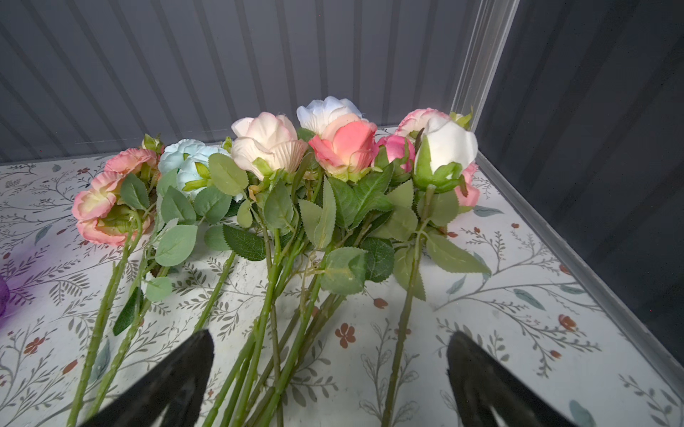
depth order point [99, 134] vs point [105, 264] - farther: Point [99, 134]
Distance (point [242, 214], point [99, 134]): 40.9 cm
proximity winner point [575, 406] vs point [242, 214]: Point [575, 406]
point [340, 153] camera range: 24.3 cm
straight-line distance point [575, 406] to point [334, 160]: 24.1 cm
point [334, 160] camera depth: 24.1 cm
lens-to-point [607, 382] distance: 16.2 cm
